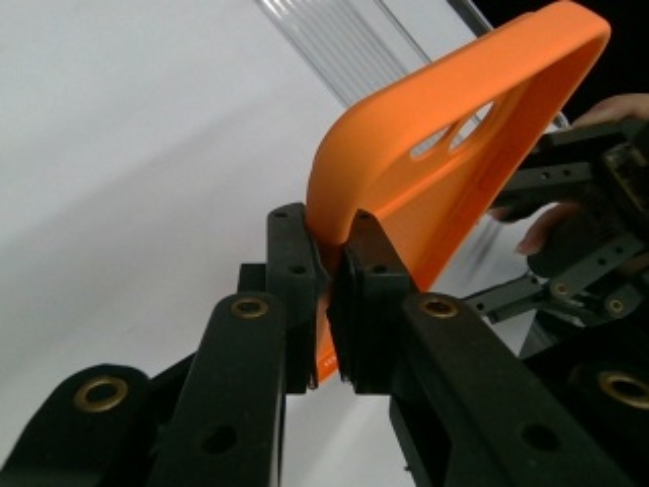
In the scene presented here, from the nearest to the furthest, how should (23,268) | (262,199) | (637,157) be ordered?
(23,268), (637,157), (262,199)

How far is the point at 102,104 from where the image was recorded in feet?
0.759

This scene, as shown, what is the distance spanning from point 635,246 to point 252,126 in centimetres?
21.3

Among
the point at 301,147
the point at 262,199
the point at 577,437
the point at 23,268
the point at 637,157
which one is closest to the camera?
the point at 577,437

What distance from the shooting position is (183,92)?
0.860 feet

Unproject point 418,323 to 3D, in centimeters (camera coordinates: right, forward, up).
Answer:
(1.5, 7.0, -1.3)

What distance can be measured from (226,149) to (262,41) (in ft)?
0.332

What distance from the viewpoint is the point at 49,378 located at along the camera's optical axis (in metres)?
0.177

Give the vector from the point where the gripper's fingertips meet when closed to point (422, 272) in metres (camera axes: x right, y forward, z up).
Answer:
(0.043, 0.089, -0.006)

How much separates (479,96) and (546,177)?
0.163 meters

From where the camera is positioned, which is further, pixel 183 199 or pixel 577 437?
pixel 183 199

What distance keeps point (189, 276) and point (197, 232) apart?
2.6 cm

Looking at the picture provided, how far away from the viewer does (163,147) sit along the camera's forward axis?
0.242 m

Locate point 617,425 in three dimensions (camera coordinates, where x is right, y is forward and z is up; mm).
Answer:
(34, 54, -21)

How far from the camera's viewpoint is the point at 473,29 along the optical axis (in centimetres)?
50.2

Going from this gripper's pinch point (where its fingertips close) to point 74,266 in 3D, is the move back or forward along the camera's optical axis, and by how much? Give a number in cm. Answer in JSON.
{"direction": "forward", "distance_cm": 8.3}

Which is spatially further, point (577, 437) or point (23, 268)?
point (23, 268)

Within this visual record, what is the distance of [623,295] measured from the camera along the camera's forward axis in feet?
0.654

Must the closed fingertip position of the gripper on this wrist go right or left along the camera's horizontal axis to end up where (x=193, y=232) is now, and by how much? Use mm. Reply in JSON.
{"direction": "left", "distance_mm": 72}

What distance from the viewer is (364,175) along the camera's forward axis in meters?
0.081

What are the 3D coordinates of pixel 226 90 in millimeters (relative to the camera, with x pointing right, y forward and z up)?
(-64, 280, 99)

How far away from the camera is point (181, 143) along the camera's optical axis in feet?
0.819

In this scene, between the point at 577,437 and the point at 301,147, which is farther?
the point at 301,147

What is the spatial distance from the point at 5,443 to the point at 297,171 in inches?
8.17

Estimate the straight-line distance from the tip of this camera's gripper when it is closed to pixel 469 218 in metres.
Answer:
0.085

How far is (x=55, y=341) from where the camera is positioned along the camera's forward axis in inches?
7.20

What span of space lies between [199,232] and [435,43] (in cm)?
32.9
